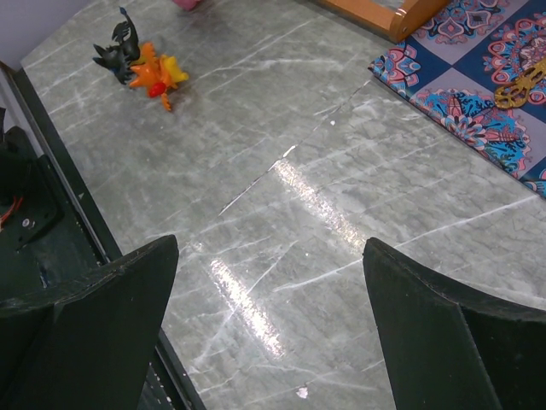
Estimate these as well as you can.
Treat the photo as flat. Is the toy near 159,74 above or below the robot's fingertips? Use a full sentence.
In the photo, the toy near 159,74 is above the robot's fingertips.
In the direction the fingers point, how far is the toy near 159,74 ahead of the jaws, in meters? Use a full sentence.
The approach depth from the fingertips to the toy near 159,74 is about 0.287m.
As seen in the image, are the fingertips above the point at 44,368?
Yes.
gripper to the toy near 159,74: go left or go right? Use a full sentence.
To bring the tool in line with the toy near 159,74, nudge it left.
